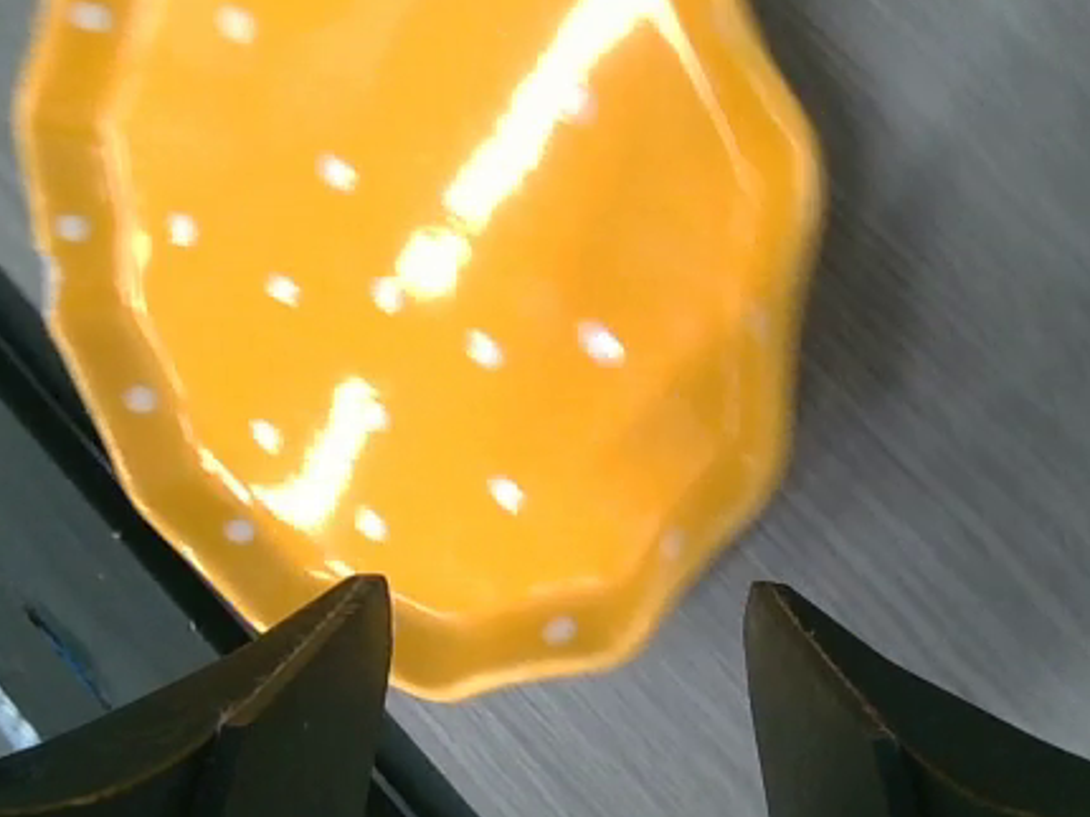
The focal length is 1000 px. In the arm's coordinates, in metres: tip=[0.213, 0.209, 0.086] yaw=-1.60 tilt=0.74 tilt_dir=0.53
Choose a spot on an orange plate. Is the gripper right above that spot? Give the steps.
Orange plate: pixel (422, 168)
Spot straight below the gripper: (673, 516)
Offset right in the image ≈ -0.058 m
Offset up in the image ≈ 0.064 m
Image right, in the arm's axes = (cos(yaw), sin(yaw)) = (cos(-1.60), sin(-1.60)) = (-0.029, -1.000)
Image up, in the arm's axes = (-sin(yaw), cos(yaw)) = (1.000, -0.029)
Move = offset right × image right + offset up × image up = -0.058 × (-0.029, -1.000) + 0.064 × (1.000, -0.029) = (0.066, 0.056) m
New position = tip + move = (0.213, 0.209) + (0.066, 0.056) = (0.279, 0.265) m
Distance to move = √(0.066² + 0.056²) = 0.087 m
Lined up (within 0.02 m)? 0.087 ≥ 0.02, so no
